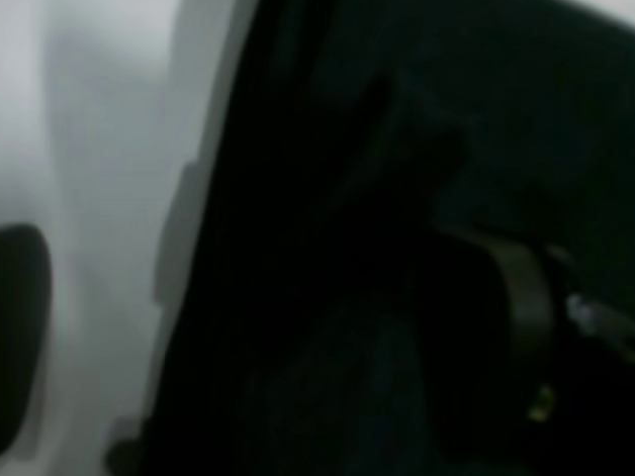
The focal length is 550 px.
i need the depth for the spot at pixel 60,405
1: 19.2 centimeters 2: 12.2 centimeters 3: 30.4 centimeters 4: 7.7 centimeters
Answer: 2
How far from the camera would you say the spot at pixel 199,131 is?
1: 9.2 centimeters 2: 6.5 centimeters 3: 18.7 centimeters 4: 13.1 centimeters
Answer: 4
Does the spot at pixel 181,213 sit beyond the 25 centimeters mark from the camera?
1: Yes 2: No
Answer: 2
